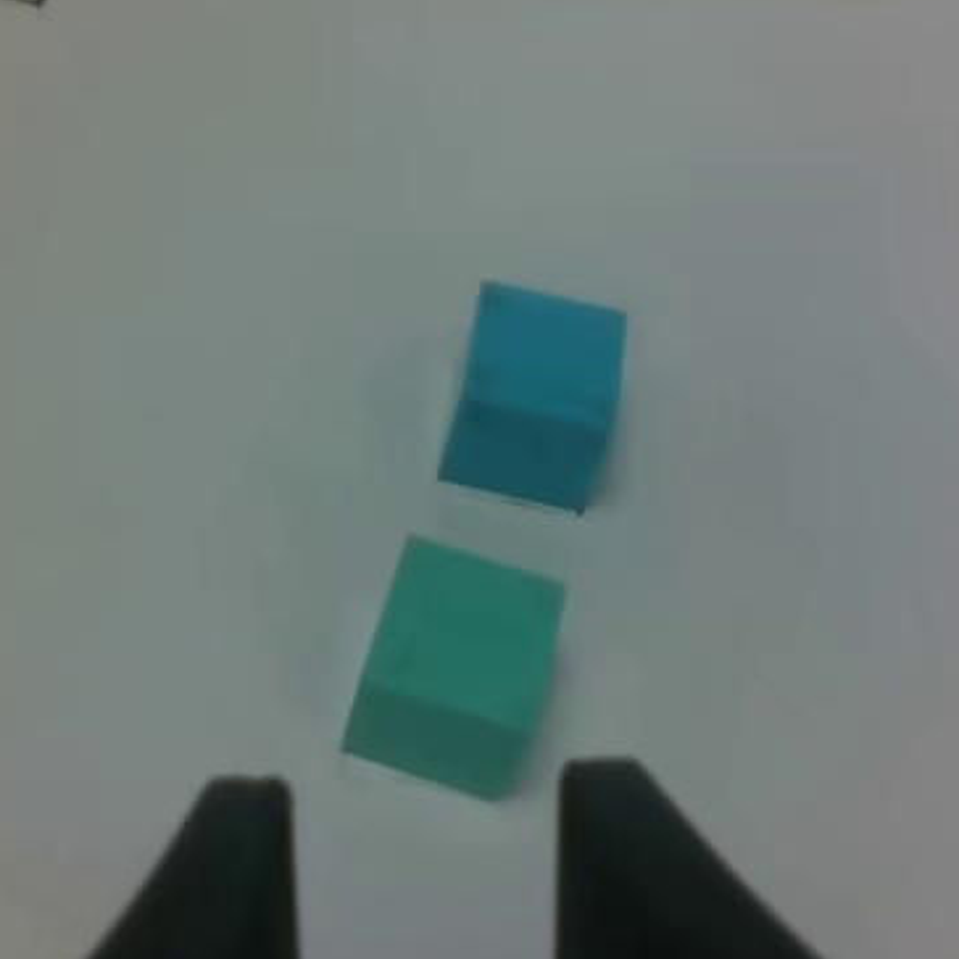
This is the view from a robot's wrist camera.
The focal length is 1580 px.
### To line up with the blue cube at (544, 378), should the gripper slide right or left?
A: right B: left
A

### Would moving the gripper left take it away from the teal cube at (454, 681)?
A: Yes B: No
A

### With the teal cube at (454, 681) as the reference, is the blue cube at (544, 378) down or up on screen?
A: up B: down
A

### Would going 22 centimetres forward take the gripper's fingertips beyond the blue cube at (544, 378)?
A: Yes B: No
B

